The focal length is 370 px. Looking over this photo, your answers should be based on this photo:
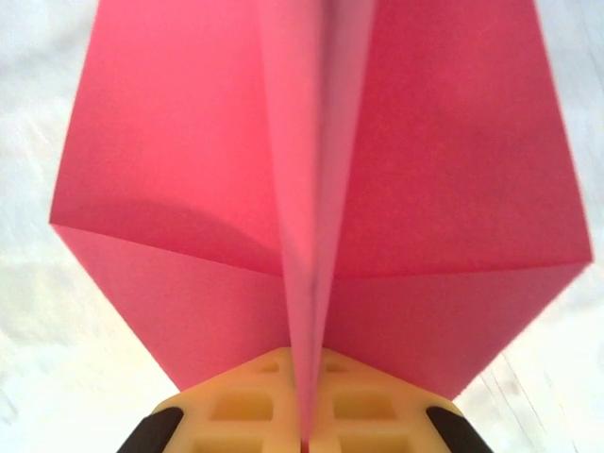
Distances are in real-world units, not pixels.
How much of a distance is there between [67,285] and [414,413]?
0.142 m

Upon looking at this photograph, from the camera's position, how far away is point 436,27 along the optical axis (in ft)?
0.251

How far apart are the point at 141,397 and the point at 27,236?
80 millimetres

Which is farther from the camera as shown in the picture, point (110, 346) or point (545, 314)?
point (110, 346)

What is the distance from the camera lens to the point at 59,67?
134 mm

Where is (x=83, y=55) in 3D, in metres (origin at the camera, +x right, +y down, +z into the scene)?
(-0.077, -0.062, 0.132)

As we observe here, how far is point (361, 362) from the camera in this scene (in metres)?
0.082

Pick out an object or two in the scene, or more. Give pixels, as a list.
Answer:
- wings (424, 188)

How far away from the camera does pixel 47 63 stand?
0.439ft

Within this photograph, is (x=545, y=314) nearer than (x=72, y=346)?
Yes

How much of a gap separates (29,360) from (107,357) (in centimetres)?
3.6

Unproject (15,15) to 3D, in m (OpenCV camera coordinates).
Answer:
(-0.101, -0.076, 0.132)

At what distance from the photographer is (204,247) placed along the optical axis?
0.227 feet

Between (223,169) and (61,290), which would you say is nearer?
(223,169)

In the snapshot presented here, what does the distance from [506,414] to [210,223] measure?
13.6cm

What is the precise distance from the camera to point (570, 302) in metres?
0.128

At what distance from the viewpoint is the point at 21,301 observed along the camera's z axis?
0.151 meters

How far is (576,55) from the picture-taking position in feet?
0.380
